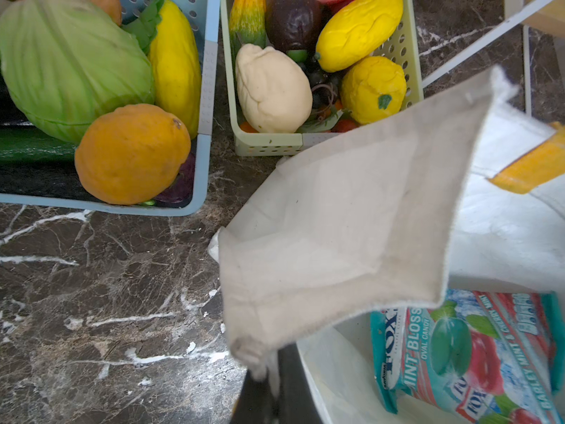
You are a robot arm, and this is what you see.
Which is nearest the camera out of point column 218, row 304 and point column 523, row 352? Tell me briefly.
Point column 523, row 352, I think.
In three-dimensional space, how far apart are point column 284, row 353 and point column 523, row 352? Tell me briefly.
roughly 23.8 cm
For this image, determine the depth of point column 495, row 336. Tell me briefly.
That's 21.1 cm.
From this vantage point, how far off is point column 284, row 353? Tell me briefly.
About 7.8 cm from the camera.
